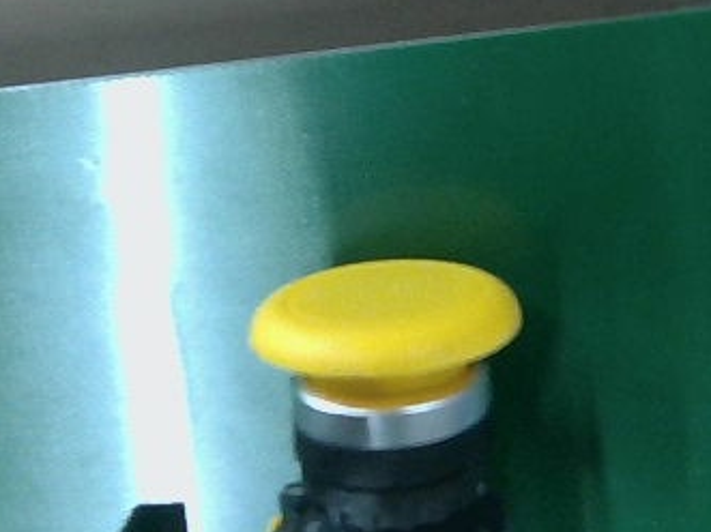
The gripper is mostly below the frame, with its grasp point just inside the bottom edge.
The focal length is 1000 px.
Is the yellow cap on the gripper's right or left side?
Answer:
left
